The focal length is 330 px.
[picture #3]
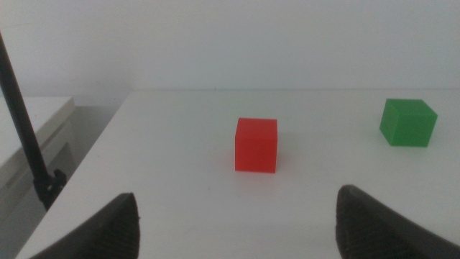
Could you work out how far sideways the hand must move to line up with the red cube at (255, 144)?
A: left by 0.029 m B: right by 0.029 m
B: right by 0.029 m
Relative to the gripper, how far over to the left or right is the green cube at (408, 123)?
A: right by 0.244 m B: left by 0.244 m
A: right by 0.244 m
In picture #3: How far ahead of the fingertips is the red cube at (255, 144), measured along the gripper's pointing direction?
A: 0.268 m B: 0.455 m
A: 0.268 m
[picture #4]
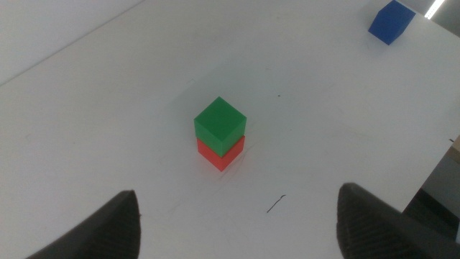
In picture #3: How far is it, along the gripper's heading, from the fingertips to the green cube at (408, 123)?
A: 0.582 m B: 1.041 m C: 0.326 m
C: 0.326 m
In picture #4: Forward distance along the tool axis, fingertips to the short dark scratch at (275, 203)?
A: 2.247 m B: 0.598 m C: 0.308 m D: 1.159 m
C: 0.308 m
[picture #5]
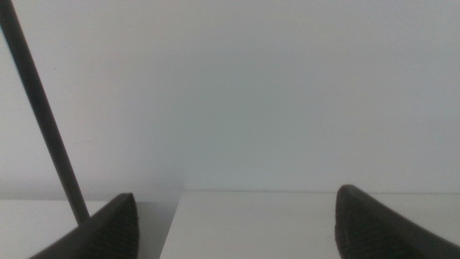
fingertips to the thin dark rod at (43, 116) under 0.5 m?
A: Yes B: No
A: Yes
